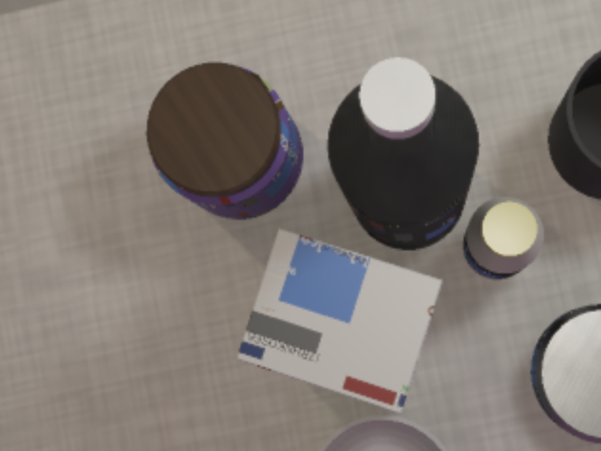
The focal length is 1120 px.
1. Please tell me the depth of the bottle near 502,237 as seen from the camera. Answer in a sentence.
The picture puts the bottle near 502,237 at a depth of 0.625 meters.
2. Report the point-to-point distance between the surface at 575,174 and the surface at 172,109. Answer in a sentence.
The estimated distance from the surface at 172,109 to the surface at 575,174 is 0.251 meters.
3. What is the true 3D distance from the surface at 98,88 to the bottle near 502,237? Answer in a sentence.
The straight-line distance between the surface at 98,88 and the bottle near 502,237 is 0.311 meters.
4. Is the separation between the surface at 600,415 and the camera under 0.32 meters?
No
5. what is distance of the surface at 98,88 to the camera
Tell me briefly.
The surface at 98,88 sits 0.777 meters from the camera.
